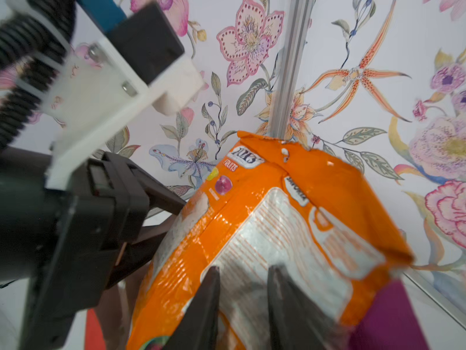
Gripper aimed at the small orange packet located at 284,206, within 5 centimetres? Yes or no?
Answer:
yes
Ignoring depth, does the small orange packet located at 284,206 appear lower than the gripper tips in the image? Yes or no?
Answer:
no
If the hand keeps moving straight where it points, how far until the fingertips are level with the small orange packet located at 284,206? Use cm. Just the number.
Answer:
1.5
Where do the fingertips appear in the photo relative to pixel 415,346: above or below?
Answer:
above
